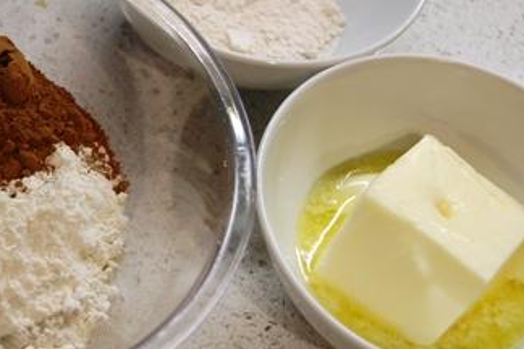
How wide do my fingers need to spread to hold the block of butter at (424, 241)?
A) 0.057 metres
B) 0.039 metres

A

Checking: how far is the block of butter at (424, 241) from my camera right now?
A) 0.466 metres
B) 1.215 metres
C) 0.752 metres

A

